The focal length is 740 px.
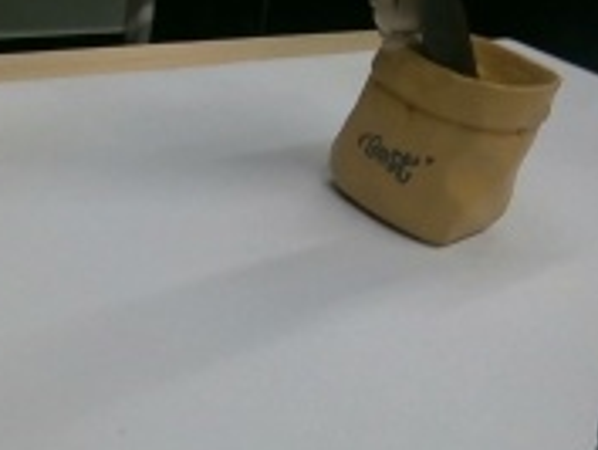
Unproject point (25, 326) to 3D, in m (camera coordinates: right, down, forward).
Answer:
(-0.092, 0.034, 0.234)

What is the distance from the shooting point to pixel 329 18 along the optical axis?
5.749 ft

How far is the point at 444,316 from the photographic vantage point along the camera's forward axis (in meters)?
0.30

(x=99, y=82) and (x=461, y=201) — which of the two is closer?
(x=461, y=201)

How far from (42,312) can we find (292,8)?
1.61 meters

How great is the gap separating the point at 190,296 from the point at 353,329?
62 millimetres

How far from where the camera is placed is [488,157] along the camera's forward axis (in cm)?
32.7

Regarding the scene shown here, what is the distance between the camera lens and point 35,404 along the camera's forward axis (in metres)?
0.21

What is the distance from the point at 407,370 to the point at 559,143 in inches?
11.52

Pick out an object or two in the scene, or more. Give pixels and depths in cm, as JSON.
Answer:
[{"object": "pouch", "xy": [440, 140], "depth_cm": 32.4}]

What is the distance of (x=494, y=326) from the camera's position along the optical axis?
1.005 ft

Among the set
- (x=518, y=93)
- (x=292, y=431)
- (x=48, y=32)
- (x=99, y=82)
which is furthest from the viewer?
(x=48, y=32)

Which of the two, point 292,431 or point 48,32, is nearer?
point 292,431

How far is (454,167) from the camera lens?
0.33 metres

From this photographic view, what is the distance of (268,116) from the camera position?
0.44 m

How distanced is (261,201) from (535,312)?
0.416 ft

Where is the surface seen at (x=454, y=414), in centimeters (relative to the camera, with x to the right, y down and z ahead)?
(5.1, 6.4, 25.3)

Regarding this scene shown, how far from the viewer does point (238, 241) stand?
0.31m
